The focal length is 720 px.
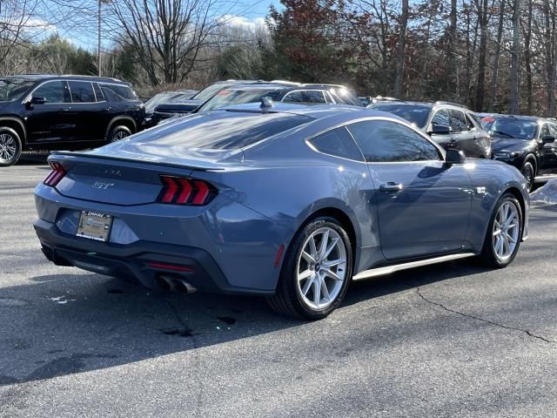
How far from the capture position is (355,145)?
5.55 metres

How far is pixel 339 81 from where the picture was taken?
118ft

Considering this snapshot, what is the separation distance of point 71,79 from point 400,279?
11206mm

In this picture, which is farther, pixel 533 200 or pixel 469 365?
pixel 533 200

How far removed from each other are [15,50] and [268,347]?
27.8 meters

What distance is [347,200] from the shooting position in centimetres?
518

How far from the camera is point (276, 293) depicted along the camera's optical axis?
487 centimetres

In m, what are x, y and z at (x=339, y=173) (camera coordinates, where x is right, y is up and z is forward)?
(0.44, 0.25, 5.20)

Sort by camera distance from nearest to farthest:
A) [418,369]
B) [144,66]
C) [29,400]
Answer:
[29,400]
[418,369]
[144,66]

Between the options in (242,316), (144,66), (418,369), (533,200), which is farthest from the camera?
(144,66)

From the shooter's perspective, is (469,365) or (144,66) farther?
(144,66)

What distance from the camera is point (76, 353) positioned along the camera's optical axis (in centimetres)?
425

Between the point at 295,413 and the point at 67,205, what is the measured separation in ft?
7.21

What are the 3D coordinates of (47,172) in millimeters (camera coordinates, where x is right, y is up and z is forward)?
(-4398, 687, 13758)

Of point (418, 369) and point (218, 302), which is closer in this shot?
point (418, 369)

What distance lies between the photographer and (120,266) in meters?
4.59

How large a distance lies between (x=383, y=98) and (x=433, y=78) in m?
20.5

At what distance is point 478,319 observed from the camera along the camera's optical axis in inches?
210

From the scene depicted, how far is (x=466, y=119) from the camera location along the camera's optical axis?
13.8 m

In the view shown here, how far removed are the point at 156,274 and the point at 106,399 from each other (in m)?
1.04

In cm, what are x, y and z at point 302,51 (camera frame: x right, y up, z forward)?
(118, 776, 3572)

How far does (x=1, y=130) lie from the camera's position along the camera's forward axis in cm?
1432

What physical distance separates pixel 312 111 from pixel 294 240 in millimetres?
1306
